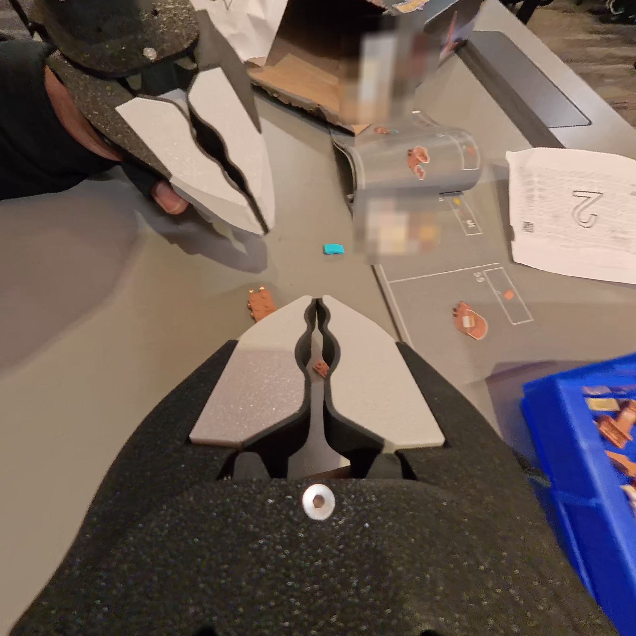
Please compare point <193, 412> and point <578, 543> and say which is nearer to the camera.
Answer:
point <193, 412>
Would you say point <105, 86> is behind point <336, 276>, depth-wise, from the camera's view?
Answer:
no
Tell me how far it is between point <578, 543> and point <483, 91>. In centimetres, please. Round it. Leave out the unit.
Answer:
51
Estimate the extra distance from the camera to point <483, 91> compared with point <29, 565>. In centimetres, please. Round it. Leave out the unit.
Answer:
24
Looking at this photo, what's the depth of point <45, 539>? In centimetres, please. Round it. Leave out the unit.
Answer:
14
Straight-line distance, point <193, 412> to point <336, 276>? In centimetres, please. Round it. Leave out the unit.
Answer:
18
